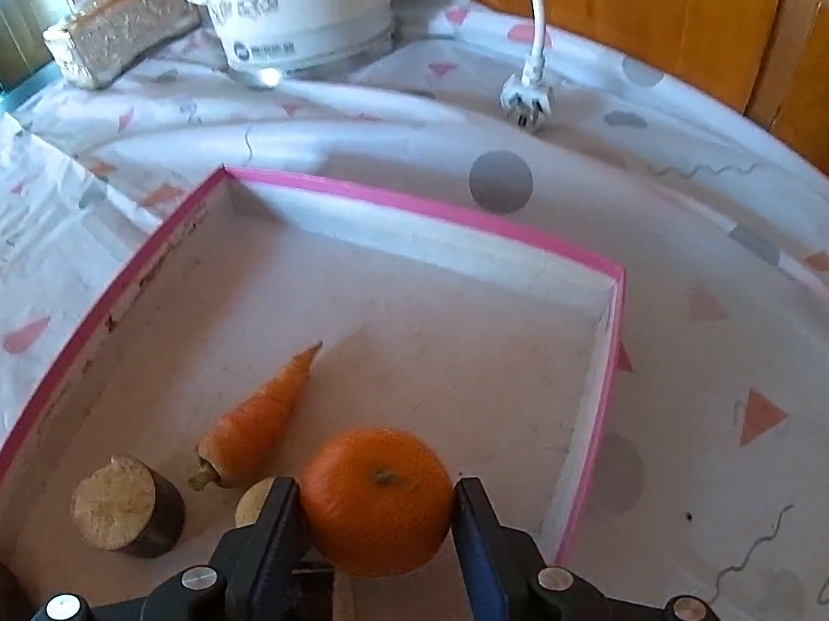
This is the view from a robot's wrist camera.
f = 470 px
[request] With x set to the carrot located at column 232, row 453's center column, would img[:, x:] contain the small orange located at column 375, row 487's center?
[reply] yes
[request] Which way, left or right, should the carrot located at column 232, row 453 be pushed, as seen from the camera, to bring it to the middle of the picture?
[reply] right
